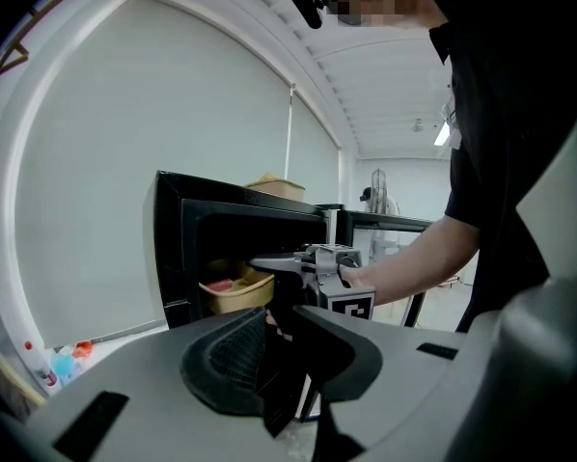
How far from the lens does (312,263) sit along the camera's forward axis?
0.218 meters

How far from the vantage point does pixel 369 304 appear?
14.3 centimetres

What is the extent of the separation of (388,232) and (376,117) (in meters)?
2.698

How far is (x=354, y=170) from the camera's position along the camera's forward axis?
9.810 ft

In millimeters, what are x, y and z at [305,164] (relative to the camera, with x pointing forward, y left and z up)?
(1601, -200, 772)

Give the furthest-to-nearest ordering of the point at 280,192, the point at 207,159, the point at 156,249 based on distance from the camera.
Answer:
the point at 207,159
the point at 280,192
the point at 156,249

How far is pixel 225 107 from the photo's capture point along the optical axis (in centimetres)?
72.0

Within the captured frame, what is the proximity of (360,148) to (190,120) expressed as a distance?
3441mm

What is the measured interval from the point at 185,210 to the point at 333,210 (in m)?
0.320

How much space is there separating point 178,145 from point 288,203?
74.9 centimetres

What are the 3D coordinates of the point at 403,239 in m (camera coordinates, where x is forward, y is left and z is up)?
(0.388, -0.357, -0.024)

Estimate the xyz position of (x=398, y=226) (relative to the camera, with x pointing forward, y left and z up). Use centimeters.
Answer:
(36.8, -31.6, 1.6)

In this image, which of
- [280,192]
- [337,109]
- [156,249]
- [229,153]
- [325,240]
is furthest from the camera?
[337,109]

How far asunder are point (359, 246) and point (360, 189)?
334.6 cm

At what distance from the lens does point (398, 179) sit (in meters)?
2.769

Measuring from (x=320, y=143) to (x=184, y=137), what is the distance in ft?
5.957

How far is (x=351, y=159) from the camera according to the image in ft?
8.858

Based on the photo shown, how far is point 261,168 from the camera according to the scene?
1.058m

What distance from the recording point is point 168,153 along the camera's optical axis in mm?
523

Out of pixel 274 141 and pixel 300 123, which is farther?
pixel 300 123

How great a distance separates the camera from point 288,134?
129.5 cm

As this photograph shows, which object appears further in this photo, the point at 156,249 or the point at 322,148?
the point at 322,148
